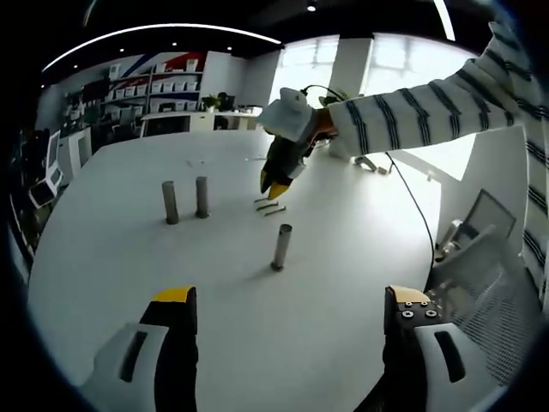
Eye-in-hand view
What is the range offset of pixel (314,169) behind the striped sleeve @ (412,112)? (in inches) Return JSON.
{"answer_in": 16.9}

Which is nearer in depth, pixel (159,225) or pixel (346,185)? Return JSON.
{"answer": "pixel (159,225)"}

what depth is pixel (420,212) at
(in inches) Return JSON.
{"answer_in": 19.3}

